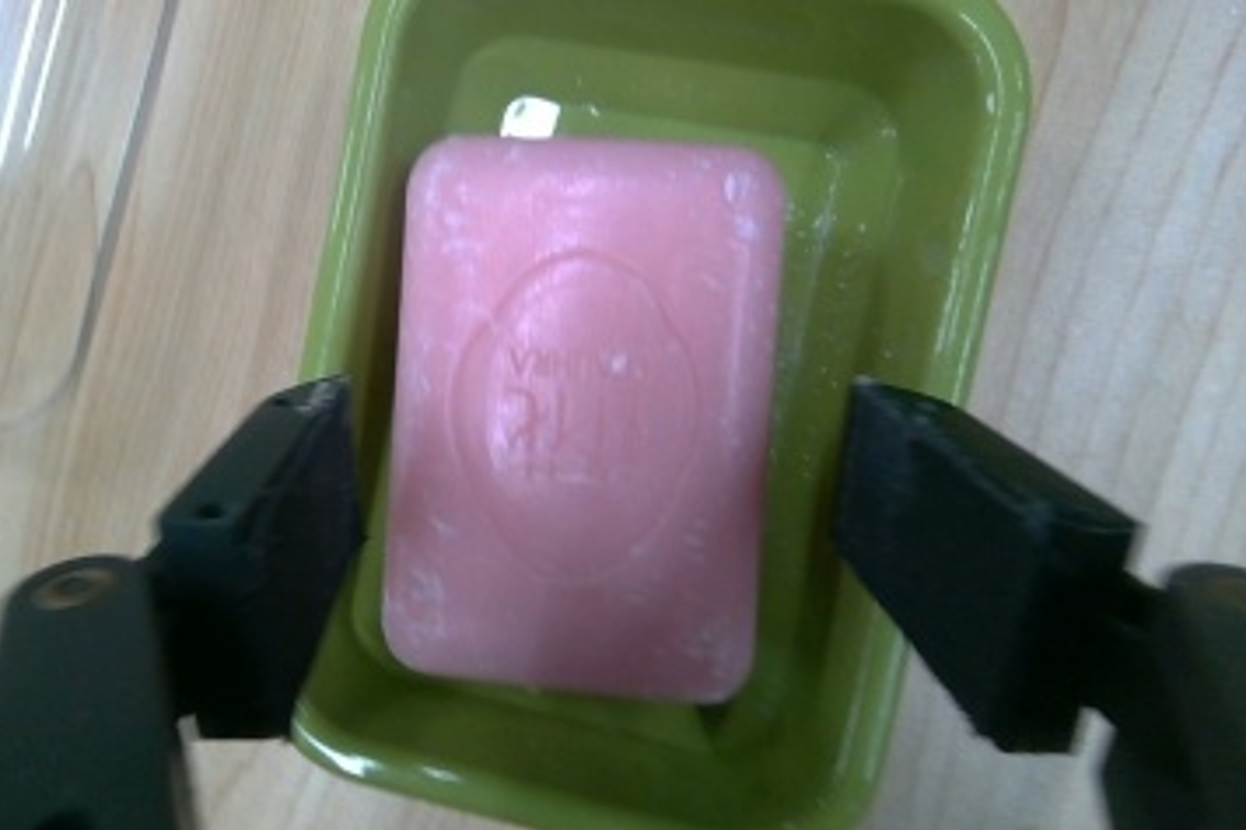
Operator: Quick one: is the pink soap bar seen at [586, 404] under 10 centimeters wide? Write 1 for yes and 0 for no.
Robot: 1
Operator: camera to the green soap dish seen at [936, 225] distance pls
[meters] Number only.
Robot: 0.104
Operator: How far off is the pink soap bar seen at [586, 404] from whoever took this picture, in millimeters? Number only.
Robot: 97
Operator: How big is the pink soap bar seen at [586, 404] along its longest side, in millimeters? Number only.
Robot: 71
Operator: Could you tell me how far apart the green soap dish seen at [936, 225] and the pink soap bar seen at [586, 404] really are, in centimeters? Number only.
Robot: 5.5
